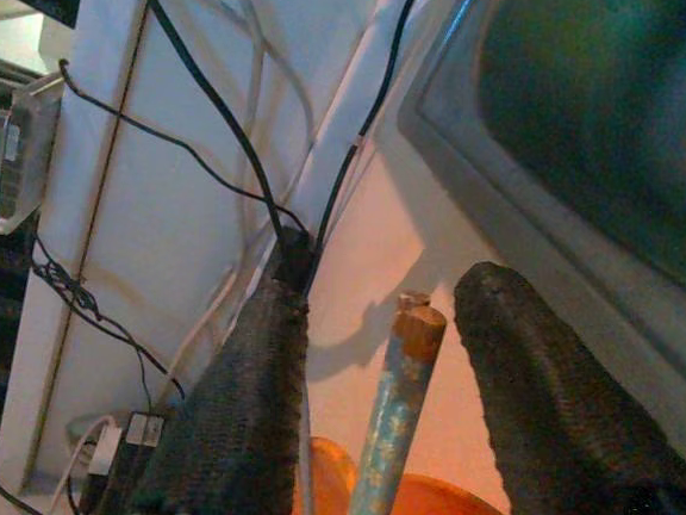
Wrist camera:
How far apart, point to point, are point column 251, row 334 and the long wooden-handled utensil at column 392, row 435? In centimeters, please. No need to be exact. 5 cm.
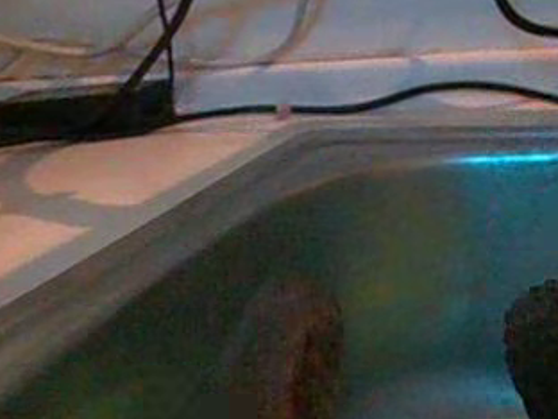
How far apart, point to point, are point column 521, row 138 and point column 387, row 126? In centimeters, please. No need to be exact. 9 cm.
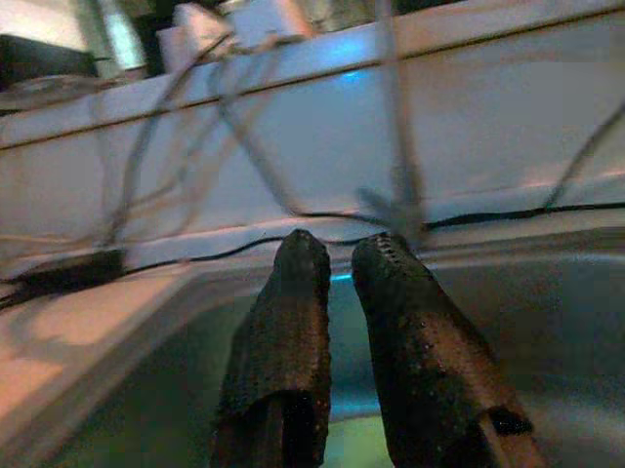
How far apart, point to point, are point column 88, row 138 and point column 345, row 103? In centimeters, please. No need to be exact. 33 cm.
